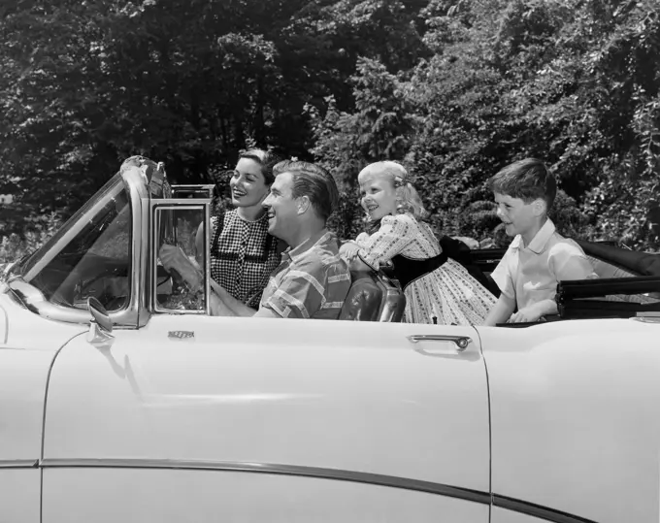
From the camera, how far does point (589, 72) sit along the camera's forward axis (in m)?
10.4

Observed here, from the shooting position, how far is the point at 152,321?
2.30m

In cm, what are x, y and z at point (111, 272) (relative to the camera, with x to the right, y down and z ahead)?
(-67, 3, 248)

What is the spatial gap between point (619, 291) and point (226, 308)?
129 centimetres

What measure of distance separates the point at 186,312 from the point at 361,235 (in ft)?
4.42

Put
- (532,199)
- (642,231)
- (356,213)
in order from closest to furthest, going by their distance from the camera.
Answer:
(532,199) < (642,231) < (356,213)

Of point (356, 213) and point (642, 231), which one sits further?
point (356, 213)

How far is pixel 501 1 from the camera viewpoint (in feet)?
45.9

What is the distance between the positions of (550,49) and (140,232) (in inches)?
461

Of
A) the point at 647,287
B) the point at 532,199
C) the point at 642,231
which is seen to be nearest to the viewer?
the point at 647,287

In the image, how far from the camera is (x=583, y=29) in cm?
1067

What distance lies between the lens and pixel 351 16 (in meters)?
17.4

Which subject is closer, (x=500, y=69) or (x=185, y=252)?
(x=185, y=252)

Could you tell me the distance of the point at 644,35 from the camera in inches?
366

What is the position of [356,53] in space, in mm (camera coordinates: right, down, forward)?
(587, -4570, 17844)

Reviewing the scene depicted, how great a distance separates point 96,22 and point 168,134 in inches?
99.0

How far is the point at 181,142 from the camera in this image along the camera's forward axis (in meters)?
16.6

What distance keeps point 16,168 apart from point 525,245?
1512cm

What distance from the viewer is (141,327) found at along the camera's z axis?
229cm

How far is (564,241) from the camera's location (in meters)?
2.98

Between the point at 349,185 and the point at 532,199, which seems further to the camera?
the point at 349,185

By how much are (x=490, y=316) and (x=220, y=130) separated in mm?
16254

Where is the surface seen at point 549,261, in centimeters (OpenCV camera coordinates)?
(79, 0, 290)
